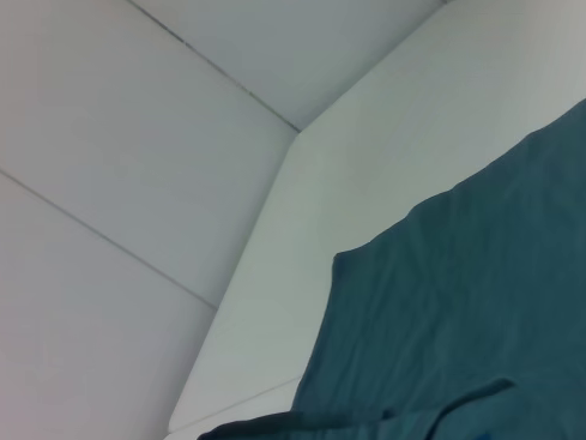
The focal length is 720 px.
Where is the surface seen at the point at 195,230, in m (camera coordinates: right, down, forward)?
(-0.152, 0.017, 1.137)

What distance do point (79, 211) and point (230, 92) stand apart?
351 mm

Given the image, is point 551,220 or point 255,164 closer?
point 551,220

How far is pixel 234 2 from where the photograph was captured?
113.1 centimetres

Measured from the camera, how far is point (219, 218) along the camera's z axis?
3.830ft

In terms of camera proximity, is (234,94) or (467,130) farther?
(234,94)

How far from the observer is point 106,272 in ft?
3.41

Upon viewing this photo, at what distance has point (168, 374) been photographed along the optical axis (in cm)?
104.3

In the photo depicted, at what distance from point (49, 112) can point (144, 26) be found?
23.0 cm

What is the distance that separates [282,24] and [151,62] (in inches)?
8.61

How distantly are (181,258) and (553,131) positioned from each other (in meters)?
0.66

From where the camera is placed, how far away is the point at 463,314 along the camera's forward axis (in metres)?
0.54

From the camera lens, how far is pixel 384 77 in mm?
1094

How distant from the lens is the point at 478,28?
0.88 m

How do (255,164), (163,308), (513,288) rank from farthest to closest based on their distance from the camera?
1. (255,164)
2. (163,308)
3. (513,288)

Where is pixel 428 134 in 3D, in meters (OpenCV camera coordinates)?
(0.151, -0.095, 0.809)

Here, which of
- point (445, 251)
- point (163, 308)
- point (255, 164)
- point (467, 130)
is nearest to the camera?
point (445, 251)

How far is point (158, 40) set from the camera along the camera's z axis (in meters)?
1.19

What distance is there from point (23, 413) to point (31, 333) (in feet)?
0.33

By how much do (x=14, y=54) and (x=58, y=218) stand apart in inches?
9.70

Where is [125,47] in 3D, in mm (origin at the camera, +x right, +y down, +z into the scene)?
(-264, -272, 1155)

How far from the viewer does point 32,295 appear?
97.6 centimetres

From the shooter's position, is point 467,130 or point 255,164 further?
point 255,164
